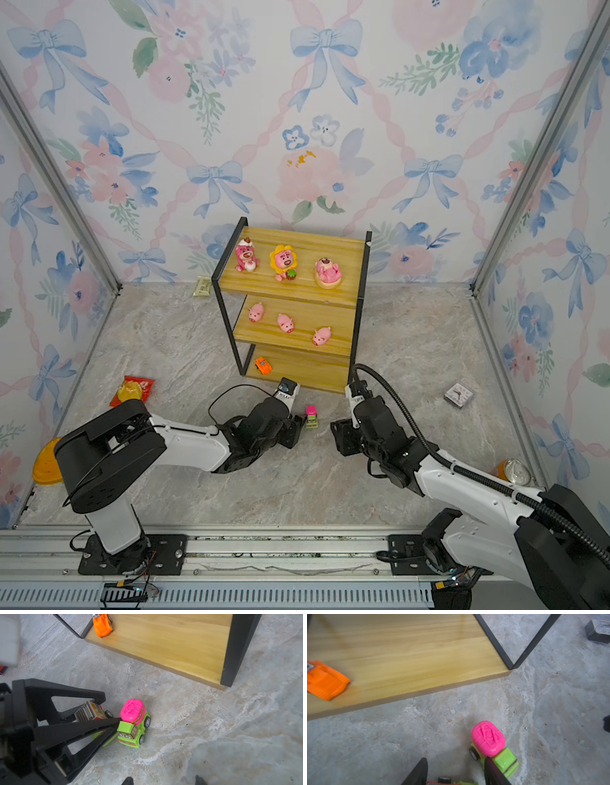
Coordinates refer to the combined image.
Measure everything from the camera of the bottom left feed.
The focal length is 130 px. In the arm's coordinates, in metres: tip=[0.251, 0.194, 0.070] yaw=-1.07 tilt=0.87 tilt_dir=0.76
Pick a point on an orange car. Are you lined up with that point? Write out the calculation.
Orange car: at (101, 623)
Going straight down, the gripper lands at: (177, 776)
Gap right in the picture ≈ -0.114 m
Gap up in the picture ≈ 0.221 m
Picture right, in the arm's axes = (cos(yaw), sin(yaw)) = (cos(-1.07), sin(-1.07)) = (0.480, -0.877)
Picture up, in the arm's axes = (-sin(yaw), cos(yaw)) = (0.877, 0.480)
Move = gap right * picture right + gap up * picture up = -0.114 * (0.480, -0.877) + 0.221 * (0.877, 0.480) = (0.139, 0.206) m
New position = tip + move = (0.251, 0.194) + (0.139, 0.206) = (0.390, 0.400) m
Distance to move = sqrt(0.139^2 + 0.206^2) = 0.249 m
Lined up (within 0.02 m)? 0.249 >= 0.02, so no
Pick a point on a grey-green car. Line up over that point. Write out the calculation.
Grey-green car: at (91, 712)
Going straight down, the gripper lands at: (177, 776)
Gap right in the picture ≈ -0.099 m
Gap up in the picture ≈ 0.069 m
Picture right, in the arm's axes = (cos(yaw), sin(yaw)) = (cos(-1.07), sin(-1.07)) = (0.480, -0.877)
Picture up, in the arm's axes = (-sin(yaw), cos(yaw)) = (0.877, 0.480)
Move = gap right * picture right + gap up * picture up = -0.099 * (0.480, -0.877) + 0.069 * (0.877, 0.480) = (0.013, 0.120) m
New position = tip + move = (0.251, 0.194) + (0.013, 0.120) = (0.264, 0.314) m
Distance to move = sqrt(0.013^2 + 0.120^2) = 0.121 m
Already lined up (within 0.02 m)? 0.121 >= 0.02, so no
